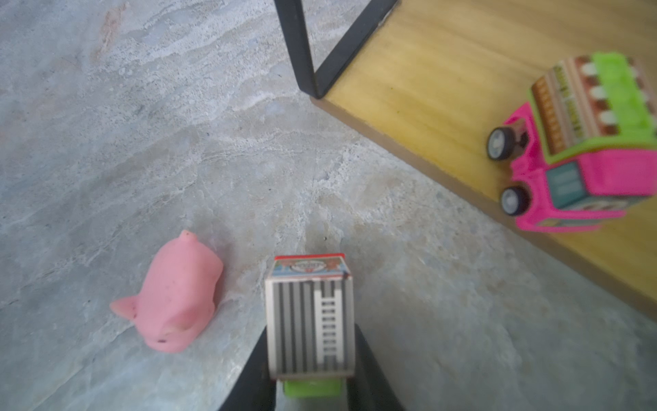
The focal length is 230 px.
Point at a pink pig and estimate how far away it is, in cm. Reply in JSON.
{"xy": [169, 310], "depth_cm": 9.4}
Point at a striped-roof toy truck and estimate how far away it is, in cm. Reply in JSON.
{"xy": [580, 136], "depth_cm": 6.9}
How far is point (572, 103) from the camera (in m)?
0.071
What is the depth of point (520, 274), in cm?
10.0
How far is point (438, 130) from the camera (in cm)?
11.0
